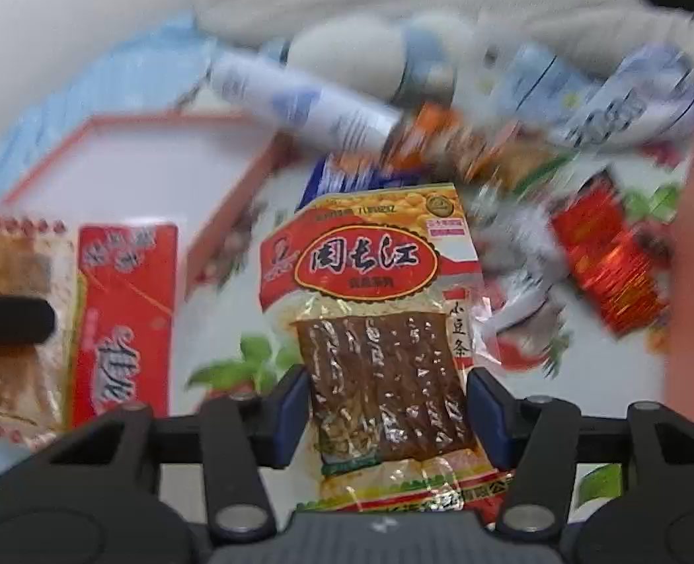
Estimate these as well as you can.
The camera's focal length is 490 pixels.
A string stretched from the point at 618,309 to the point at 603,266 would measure 3.4 cm.
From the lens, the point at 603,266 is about 32.0 cm away.
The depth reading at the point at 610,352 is 30.0 cm.
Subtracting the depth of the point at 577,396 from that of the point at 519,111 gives 19.5 cm.
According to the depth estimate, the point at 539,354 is 31.0 cm from the camera.
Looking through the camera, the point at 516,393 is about 29.3 cm away.
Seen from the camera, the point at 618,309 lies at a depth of 30.9 cm.
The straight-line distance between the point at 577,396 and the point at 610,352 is 4.5 cm.
